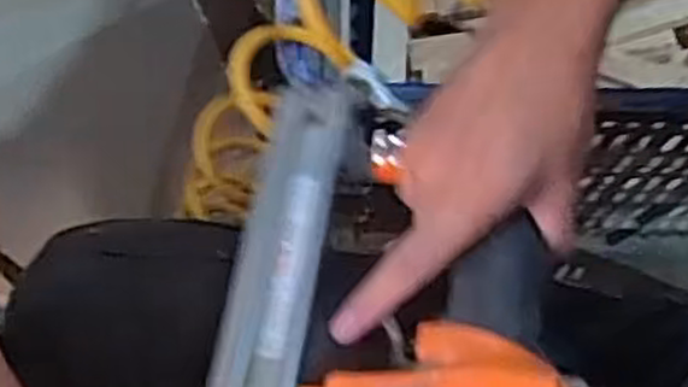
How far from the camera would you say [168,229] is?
1.843ft

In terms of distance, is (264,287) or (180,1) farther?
(180,1)

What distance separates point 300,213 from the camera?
0.443 metres

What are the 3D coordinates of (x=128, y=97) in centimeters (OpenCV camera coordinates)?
(-17.8, -7.9, 73.7)

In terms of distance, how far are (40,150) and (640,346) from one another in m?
0.495

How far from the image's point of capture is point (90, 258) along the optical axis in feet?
1.731

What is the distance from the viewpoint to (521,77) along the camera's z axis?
38.4 centimetres

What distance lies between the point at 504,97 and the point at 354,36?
0.354 meters

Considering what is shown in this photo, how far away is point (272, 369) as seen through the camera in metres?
0.395

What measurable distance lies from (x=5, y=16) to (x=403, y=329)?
1.258 feet

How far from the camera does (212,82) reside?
77.1 cm

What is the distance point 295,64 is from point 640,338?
242 mm

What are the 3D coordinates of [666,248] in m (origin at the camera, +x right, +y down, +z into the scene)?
(0.301, 0.052, 0.874)

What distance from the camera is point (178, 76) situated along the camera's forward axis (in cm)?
74.8

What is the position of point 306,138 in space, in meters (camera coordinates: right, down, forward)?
(-0.020, -0.029, 0.472)

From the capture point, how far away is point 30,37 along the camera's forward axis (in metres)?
0.642

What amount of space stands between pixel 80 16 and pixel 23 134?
0.117m

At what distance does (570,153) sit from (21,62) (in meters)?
0.429

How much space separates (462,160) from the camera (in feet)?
1.260
